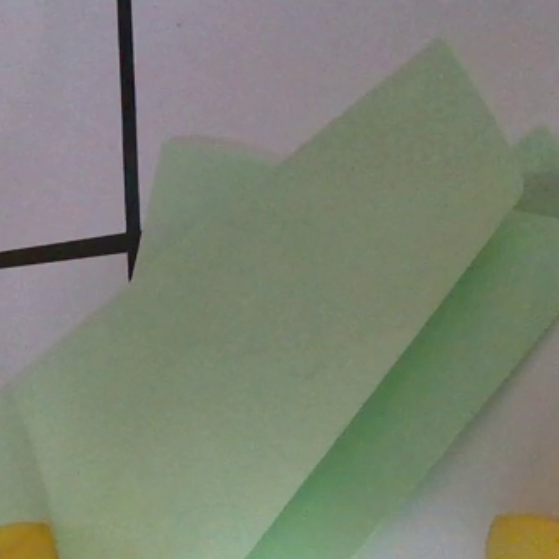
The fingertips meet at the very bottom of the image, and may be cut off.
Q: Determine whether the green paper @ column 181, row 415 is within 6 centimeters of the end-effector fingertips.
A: yes
